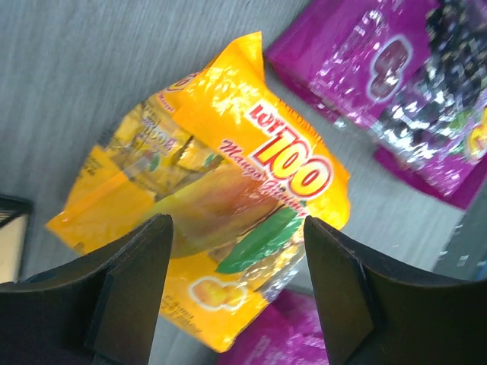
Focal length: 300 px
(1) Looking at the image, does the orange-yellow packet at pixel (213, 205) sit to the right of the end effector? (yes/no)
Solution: No.
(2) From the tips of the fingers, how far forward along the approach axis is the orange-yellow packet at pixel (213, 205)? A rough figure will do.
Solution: 2 centimetres.
